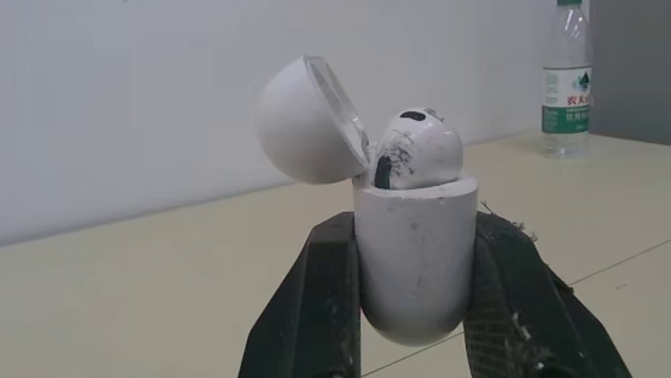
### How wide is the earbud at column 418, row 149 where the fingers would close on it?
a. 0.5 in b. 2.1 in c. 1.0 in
a

